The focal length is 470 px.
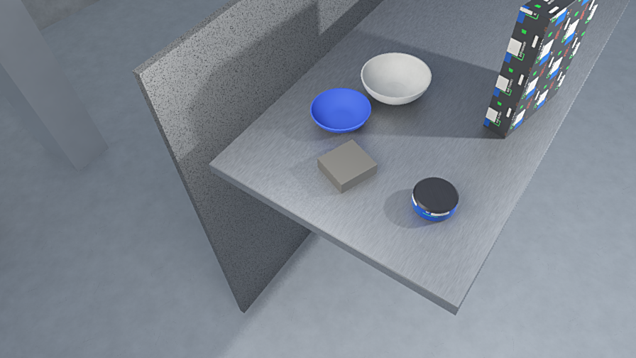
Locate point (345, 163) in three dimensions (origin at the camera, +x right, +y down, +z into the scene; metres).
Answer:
(0.055, -0.031, 0.950)

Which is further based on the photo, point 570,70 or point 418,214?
point 570,70

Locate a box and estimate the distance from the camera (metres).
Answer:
(347,165), 0.947 metres

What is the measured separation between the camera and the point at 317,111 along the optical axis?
106.5 centimetres

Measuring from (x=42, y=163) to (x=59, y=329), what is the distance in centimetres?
90.7

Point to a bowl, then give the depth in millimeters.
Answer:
(340, 110), 1082 millimeters

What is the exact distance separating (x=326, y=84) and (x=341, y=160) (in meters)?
0.272

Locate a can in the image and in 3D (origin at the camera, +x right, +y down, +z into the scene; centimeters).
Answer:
[434, 199], at (21.7, 3.8, 88.2)

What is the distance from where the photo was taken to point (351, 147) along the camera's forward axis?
0.976m

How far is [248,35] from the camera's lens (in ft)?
3.604

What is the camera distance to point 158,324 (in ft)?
5.823

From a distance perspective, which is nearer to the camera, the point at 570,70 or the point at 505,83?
the point at 505,83

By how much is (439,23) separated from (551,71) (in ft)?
1.312

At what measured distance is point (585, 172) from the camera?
211.0 centimetres

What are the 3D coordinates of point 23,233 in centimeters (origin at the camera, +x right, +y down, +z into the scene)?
(-127.6, 23.6, 205.9)

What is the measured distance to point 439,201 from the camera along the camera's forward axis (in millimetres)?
878

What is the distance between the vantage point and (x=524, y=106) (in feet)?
3.168

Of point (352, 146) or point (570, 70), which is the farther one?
point (570, 70)

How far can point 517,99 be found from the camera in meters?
0.925

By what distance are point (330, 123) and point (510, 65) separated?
15.07 inches
